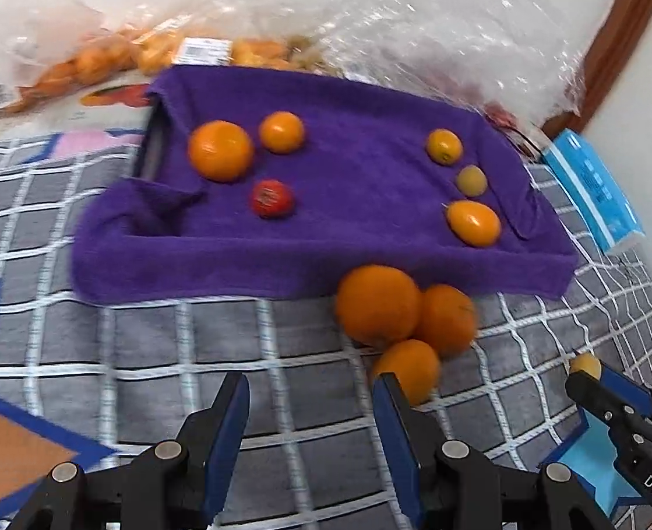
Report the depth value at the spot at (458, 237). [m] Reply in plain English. The range from the camera to the spot at (458, 237) is 0.260 metres.
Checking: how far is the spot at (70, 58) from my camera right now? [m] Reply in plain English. In camera coordinates, the spot at (70, 58) has a depth of 0.248 metres.
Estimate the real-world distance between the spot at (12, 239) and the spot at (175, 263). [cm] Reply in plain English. The straight-line distance between the spot at (12, 239) and the spot at (175, 263) is 12.7 centimetres.
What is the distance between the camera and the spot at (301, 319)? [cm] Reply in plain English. The spot at (301, 319) lies at roughly 18.9 centimetres from the camera.
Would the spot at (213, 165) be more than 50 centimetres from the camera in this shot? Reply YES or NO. NO.
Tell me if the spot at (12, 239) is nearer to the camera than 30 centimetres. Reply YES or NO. YES.
